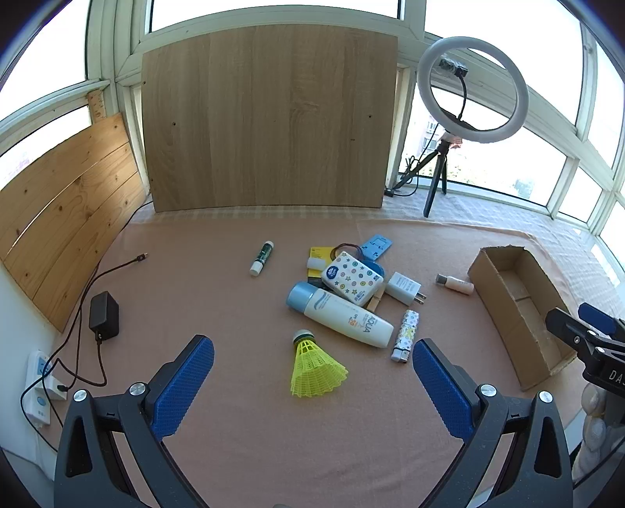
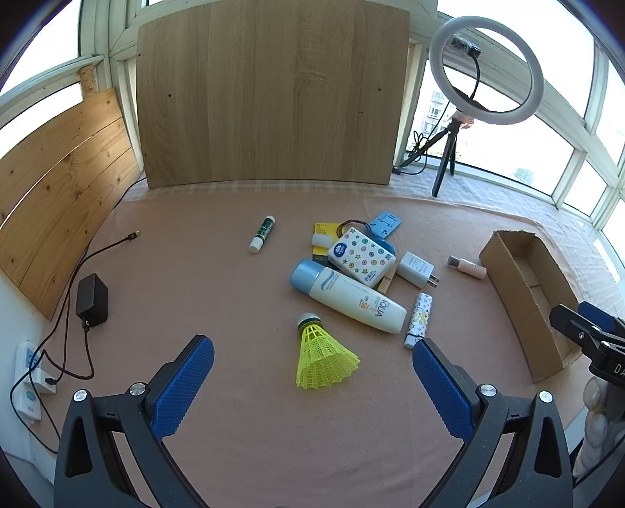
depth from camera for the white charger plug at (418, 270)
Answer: 0.306 m.
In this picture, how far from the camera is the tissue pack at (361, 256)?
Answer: 0.302 m.
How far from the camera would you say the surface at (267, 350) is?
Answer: 0.248 m.
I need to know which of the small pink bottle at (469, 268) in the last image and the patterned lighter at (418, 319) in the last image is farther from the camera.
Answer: The small pink bottle.
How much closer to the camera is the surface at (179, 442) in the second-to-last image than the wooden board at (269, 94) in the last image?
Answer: 0.172 m.
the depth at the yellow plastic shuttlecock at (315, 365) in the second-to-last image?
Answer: 0.221 m.
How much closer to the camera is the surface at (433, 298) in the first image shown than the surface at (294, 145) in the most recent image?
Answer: 0.076 m.
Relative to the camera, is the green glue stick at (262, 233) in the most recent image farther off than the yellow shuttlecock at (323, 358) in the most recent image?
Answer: Yes.
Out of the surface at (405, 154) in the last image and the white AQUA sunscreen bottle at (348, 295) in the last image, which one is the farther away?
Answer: The surface at (405, 154) in the last image.
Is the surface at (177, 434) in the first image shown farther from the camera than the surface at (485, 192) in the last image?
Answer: No.
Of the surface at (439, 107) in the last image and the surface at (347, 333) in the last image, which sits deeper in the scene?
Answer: The surface at (439, 107) in the last image.
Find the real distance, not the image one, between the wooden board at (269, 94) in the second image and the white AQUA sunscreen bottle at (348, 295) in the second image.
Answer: 0.383 m.
